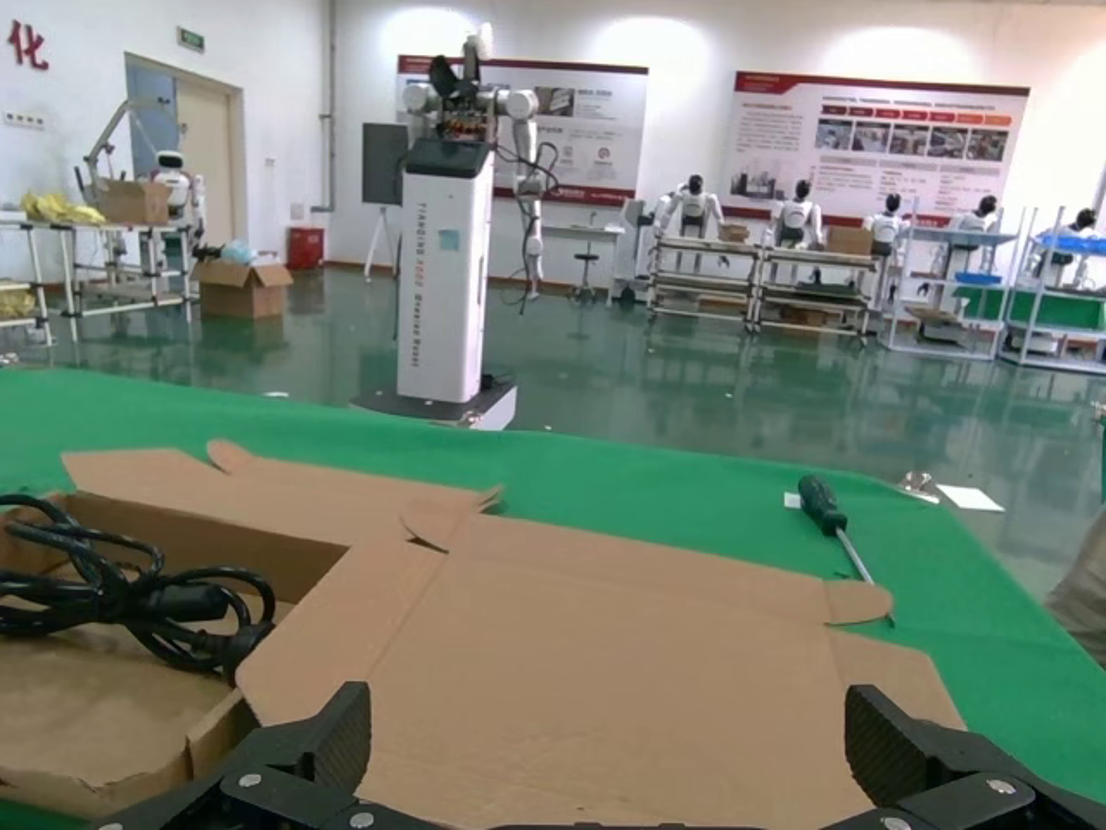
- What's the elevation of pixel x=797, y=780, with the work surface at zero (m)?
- 0.040 metres.
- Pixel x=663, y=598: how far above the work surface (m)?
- 0.054 metres.
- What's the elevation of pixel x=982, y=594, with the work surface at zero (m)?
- 0.000 metres.
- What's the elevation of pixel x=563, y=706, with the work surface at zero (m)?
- 0.045 metres.
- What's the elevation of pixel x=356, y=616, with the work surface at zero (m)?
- 0.060 metres.
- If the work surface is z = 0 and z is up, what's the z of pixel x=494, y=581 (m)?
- 0.054 metres.
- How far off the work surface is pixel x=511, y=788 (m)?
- 0.043 metres.
